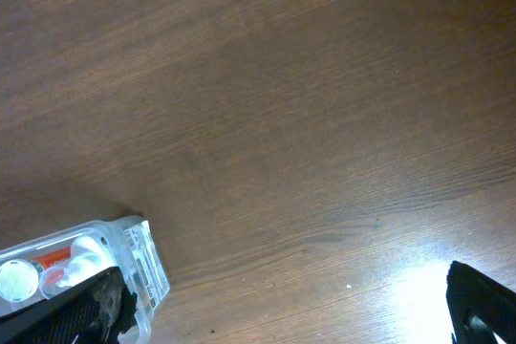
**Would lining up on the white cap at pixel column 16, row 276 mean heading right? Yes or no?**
no

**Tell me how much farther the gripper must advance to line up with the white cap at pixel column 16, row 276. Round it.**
~12 centimetres

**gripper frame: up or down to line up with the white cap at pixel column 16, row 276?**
down

